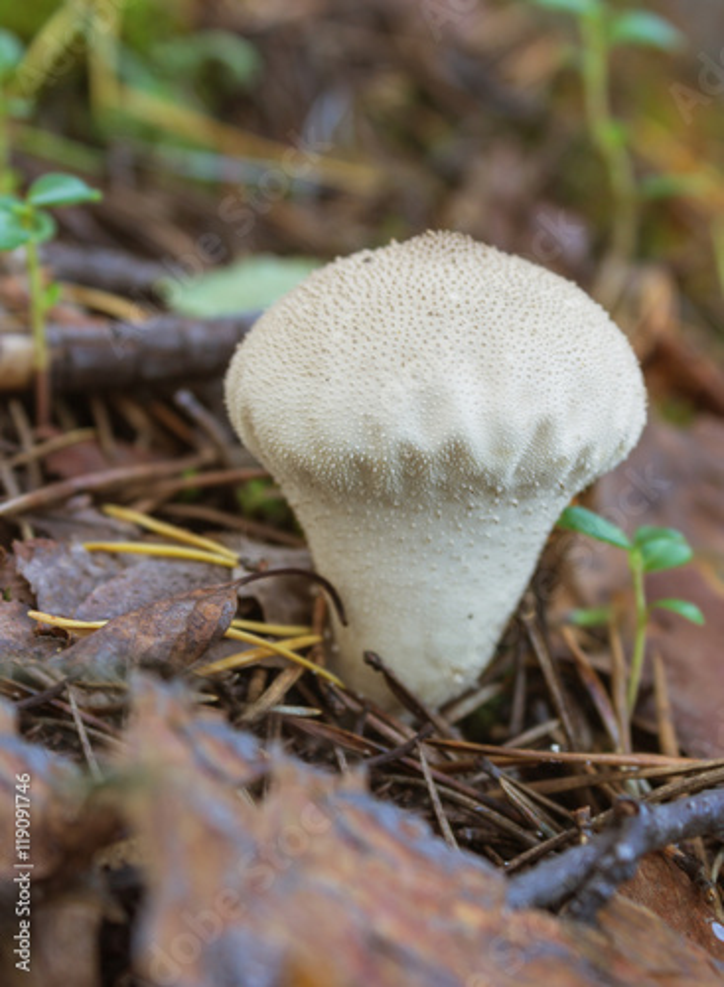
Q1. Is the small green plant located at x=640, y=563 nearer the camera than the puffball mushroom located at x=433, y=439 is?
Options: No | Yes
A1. No

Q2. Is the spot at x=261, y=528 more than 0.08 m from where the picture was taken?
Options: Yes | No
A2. Yes

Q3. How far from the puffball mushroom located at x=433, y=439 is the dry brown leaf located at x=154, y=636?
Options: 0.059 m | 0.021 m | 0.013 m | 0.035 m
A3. 0.035 m

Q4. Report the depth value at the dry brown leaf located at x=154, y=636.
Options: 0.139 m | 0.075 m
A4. 0.139 m

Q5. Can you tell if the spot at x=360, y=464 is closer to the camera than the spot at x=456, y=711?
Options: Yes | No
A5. Yes

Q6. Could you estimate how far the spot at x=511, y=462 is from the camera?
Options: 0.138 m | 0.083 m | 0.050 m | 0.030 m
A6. 0.138 m

